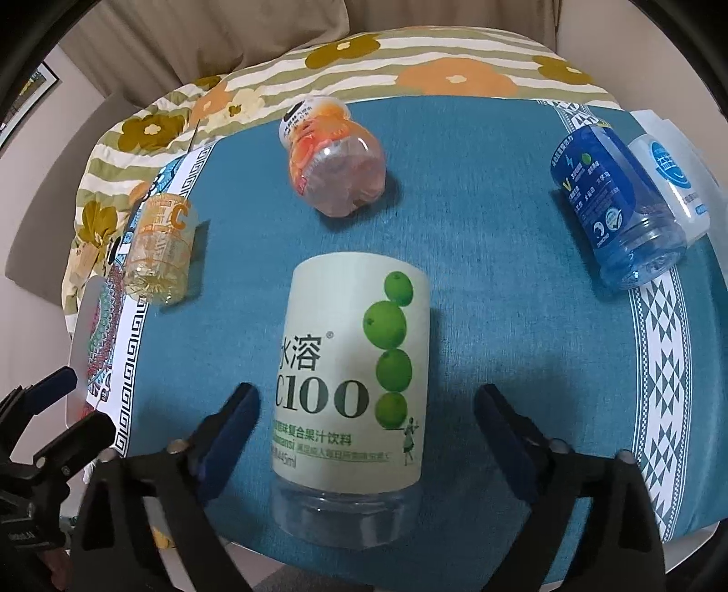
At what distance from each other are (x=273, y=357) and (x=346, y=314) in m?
0.091

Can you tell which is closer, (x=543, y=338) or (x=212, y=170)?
(x=543, y=338)

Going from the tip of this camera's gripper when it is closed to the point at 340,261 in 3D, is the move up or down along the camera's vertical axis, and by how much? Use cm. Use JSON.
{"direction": "up", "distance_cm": 5.4}

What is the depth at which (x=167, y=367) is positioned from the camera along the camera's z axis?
18.4 centimetres

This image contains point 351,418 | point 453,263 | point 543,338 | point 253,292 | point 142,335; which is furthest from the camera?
point 142,335

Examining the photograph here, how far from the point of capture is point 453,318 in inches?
5.70

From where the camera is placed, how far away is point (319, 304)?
0.096 metres

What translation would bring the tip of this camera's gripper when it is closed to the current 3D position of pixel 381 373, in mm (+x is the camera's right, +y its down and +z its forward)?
(4, -16, -41)

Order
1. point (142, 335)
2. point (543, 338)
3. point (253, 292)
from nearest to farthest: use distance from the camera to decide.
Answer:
1. point (543, 338)
2. point (253, 292)
3. point (142, 335)

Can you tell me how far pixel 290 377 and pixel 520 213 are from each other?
164 mm

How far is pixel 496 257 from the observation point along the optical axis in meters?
0.149

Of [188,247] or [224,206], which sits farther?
[224,206]

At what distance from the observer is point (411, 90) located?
489 millimetres

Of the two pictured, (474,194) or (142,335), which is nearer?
(474,194)

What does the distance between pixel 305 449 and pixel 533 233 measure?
16.9 cm

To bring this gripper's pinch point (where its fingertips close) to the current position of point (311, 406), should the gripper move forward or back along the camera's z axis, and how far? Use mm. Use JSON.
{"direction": "back", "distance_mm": 44}

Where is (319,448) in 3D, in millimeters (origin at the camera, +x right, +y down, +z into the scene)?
(-14, 44, 80)

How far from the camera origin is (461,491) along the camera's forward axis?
115 millimetres

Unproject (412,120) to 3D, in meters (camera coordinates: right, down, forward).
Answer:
(0.041, -0.165, 0.202)

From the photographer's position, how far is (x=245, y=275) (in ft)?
0.619

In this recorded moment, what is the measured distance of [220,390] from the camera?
0.165 metres

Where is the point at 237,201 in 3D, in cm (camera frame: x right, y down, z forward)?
(-11.4, -9.7, 21.9)

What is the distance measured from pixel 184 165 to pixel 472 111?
0.350m

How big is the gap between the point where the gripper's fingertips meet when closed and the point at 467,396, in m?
0.051

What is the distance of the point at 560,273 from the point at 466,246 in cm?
6.1

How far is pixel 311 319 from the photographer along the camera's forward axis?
0.315ft

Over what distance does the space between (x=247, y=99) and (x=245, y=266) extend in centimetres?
89.0
